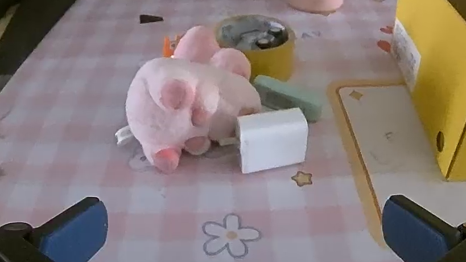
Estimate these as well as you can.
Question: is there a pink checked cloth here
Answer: Yep

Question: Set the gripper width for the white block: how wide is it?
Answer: I'd say 5.3 centimeters.

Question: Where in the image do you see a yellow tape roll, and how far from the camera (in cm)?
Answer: (256, 44), 42.1 centimeters

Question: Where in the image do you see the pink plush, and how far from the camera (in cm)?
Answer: (182, 106), 30.5 centimeters

